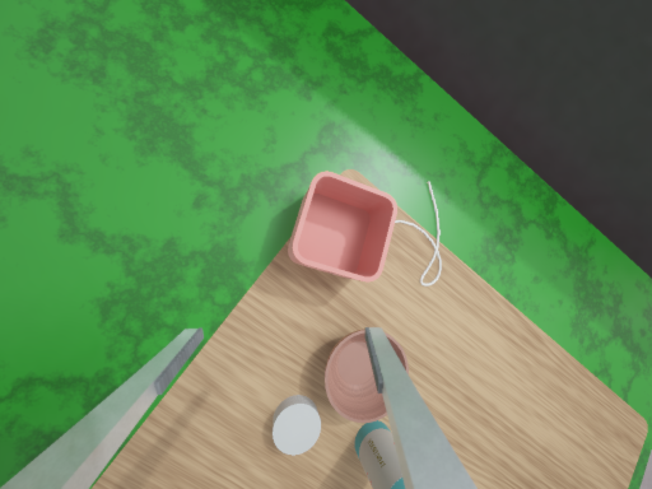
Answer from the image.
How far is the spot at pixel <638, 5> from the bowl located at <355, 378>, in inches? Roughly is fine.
19 in
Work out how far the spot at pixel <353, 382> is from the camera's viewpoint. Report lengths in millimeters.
280 mm
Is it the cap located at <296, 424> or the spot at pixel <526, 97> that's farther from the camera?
the spot at pixel <526, 97>
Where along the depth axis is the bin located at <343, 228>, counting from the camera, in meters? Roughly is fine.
0.29 m
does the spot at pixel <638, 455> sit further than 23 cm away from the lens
yep
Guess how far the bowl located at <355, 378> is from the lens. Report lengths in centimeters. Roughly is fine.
28 cm
